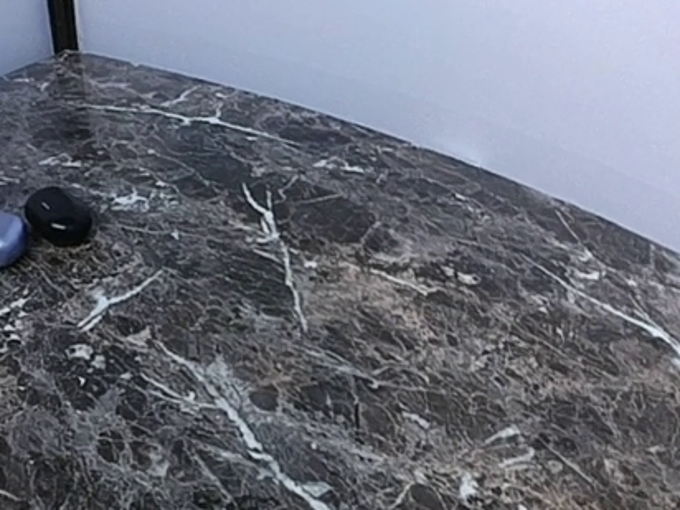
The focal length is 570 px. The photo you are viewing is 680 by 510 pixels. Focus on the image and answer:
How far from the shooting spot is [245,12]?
2.002 ft

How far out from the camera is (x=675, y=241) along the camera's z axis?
487mm

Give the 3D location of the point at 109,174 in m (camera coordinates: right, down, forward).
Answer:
(-0.194, -0.071, 0.452)

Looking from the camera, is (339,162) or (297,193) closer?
(297,193)

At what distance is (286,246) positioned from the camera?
1.296 ft

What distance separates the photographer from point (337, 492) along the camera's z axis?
24.9 centimetres

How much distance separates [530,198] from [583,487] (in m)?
0.290

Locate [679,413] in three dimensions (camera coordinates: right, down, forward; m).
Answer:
(0.218, 0.095, 0.308)

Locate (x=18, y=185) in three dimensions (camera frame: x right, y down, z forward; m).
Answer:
(-0.274, -0.064, 0.431)

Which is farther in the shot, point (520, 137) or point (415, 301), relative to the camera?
point (520, 137)

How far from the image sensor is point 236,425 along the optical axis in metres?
0.273

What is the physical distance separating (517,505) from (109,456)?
20.3cm

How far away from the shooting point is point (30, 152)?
1.566ft

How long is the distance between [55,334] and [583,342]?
0.334m

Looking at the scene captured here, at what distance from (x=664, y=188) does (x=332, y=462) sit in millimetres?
408

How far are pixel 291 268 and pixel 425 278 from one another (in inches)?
3.58

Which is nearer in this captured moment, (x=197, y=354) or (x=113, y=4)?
(x=197, y=354)

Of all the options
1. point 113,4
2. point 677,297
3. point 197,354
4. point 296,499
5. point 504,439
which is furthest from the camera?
point 113,4

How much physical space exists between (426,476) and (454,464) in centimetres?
1.7

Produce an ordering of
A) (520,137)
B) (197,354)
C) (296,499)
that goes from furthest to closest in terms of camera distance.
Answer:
(520,137)
(197,354)
(296,499)

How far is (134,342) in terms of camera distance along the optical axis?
1.012 ft

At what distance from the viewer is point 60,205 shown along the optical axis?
1.211 feet

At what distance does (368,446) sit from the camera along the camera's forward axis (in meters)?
0.272
